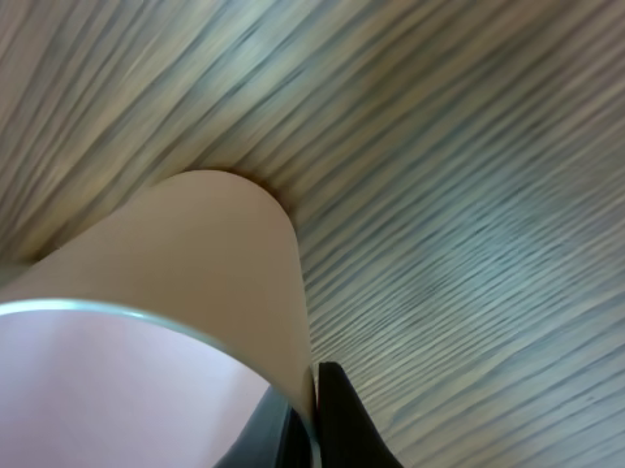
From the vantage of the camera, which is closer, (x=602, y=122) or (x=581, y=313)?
(x=602, y=122)

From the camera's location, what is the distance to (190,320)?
0.231ft

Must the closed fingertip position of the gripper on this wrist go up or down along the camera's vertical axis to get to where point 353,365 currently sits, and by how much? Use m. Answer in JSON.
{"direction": "down", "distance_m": 0.020}

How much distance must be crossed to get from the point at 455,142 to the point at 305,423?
0.097 metres

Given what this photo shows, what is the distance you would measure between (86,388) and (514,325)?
14.7cm

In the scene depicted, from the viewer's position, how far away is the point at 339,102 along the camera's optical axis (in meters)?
0.128

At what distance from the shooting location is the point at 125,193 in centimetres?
14.6

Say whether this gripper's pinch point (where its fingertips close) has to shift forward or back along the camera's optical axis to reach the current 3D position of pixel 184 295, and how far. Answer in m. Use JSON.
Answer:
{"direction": "back", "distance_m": 0.020}

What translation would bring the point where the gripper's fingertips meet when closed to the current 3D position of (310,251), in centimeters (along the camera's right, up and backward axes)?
(0.1, 2.8, -5.7)

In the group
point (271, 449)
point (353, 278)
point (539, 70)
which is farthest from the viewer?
point (353, 278)

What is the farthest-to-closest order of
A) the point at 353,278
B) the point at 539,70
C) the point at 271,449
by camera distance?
the point at 353,278 → the point at 539,70 → the point at 271,449

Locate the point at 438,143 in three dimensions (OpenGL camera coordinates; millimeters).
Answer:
(39, 28, -132)

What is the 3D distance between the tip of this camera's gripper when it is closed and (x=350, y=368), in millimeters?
86

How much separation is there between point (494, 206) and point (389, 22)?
0.219ft

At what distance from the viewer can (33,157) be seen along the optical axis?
14.3cm

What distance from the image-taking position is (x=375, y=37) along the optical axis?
0.393 feet

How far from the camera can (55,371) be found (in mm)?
109

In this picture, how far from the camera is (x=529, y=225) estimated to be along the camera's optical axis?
0.142 meters

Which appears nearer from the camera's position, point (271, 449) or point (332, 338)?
point (271, 449)

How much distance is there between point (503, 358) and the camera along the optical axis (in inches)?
6.60

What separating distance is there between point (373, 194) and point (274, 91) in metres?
0.046

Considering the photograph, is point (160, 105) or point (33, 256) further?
point (33, 256)

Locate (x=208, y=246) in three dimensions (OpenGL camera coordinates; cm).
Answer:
(-2.3, -0.3, -9.4)

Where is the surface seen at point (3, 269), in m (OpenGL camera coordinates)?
(-0.123, -0.014, -0.165)

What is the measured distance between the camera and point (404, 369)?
174mm

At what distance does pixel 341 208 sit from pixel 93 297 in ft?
0.298

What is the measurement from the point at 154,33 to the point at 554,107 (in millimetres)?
120
